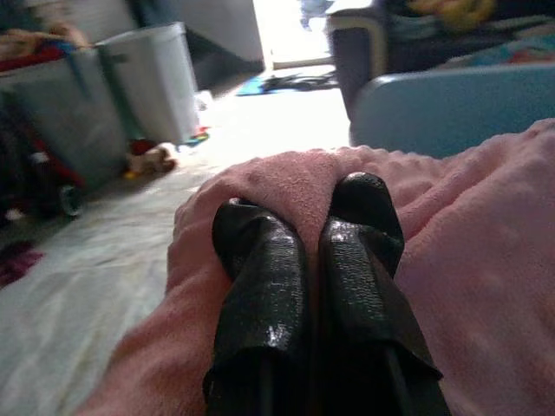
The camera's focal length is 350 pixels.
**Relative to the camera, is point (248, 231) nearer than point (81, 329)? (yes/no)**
Yes.

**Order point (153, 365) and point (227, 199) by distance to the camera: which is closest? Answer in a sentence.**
Point (153, 365) sits closer.

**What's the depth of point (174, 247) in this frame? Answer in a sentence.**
I'd estimate 11.5 cm.

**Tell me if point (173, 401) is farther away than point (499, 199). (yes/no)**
No.

